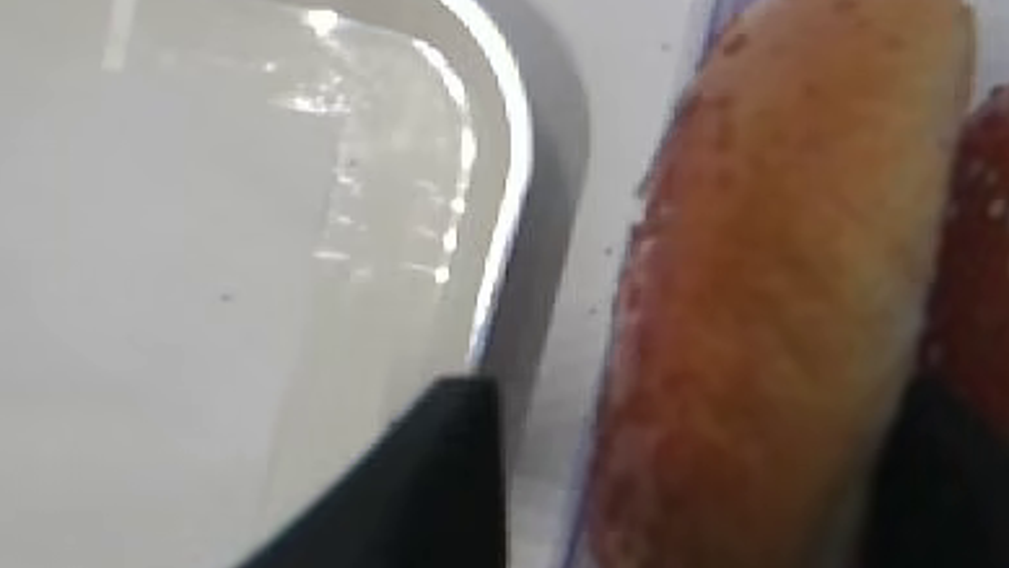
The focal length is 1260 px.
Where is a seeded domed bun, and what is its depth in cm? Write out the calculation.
Position in the image: (776, 278)
Edges: (616, 324), (900, 386)
Apparent size = sqrt((900 - 616)^2 + (386 - 324)^2) = 291 px
True size: about 2.5 cm
Depth = focal length * true size / apparent size = 1260 * 2.5 / 291 = 10.8 cm
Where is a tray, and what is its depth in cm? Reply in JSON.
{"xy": [195, 156], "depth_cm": 19.8}
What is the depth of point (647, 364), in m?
0.106
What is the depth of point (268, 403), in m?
0.200
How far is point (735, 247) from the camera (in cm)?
10.3
